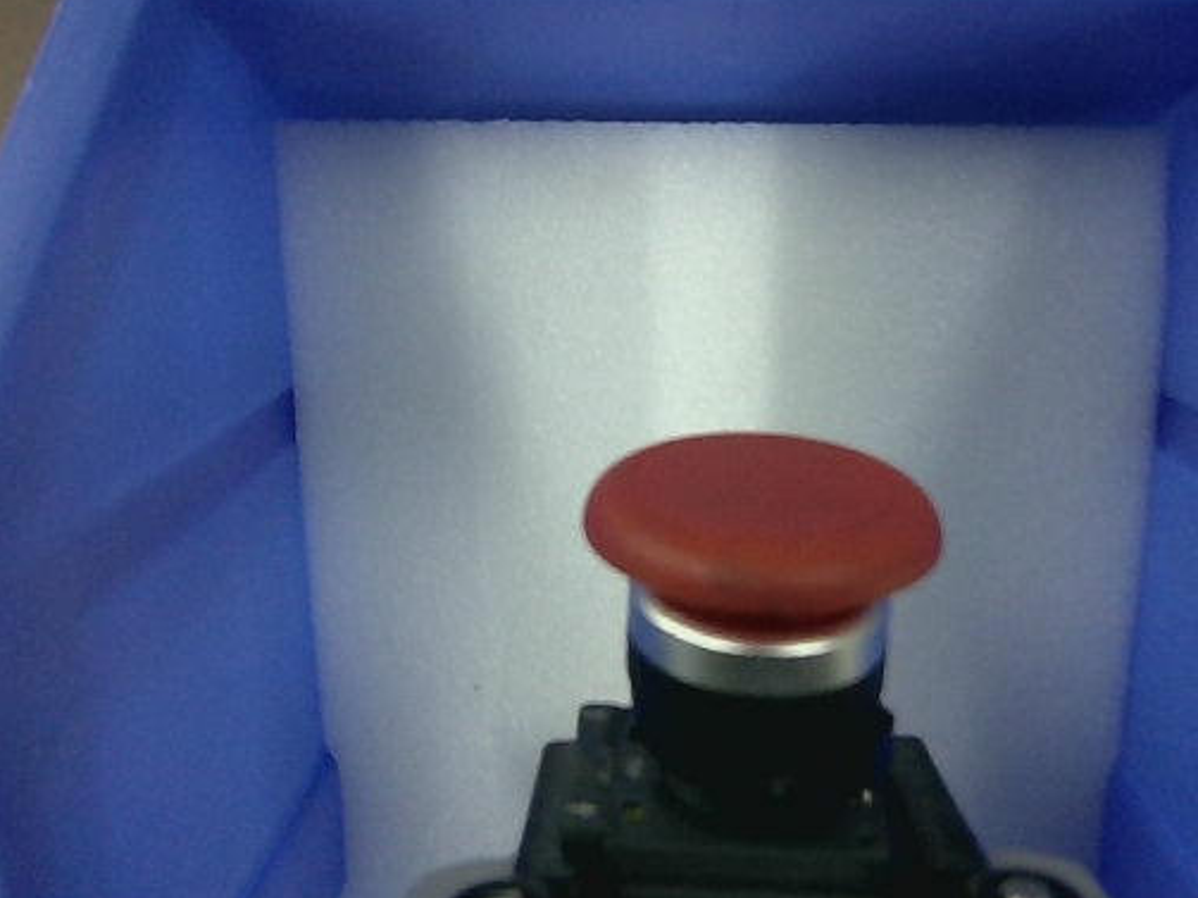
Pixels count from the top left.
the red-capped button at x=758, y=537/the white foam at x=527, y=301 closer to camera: red-capped button
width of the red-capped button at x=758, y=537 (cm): 4.2
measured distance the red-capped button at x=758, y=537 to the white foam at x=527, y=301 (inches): 4.3
